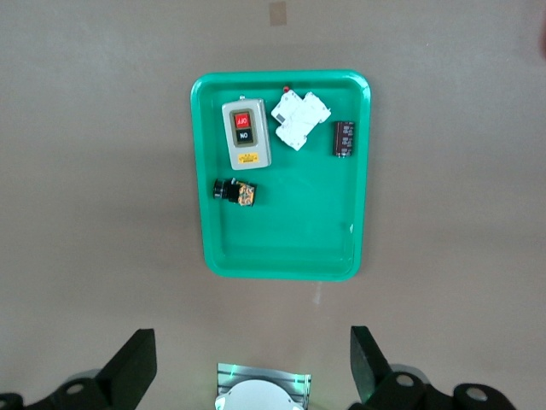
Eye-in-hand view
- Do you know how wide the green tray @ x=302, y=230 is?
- The green tray @ x=302, y=230: about 26.2 centimeters.
